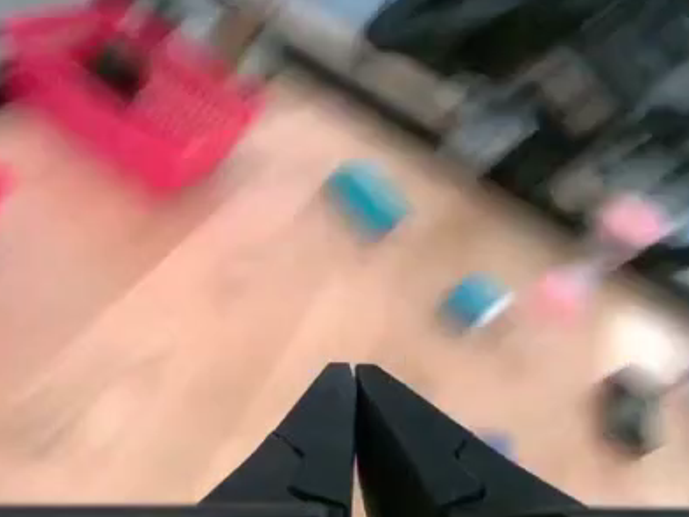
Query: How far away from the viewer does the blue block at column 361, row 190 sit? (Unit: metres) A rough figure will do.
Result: 0.46 m
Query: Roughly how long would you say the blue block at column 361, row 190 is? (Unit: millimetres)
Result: 67 mm
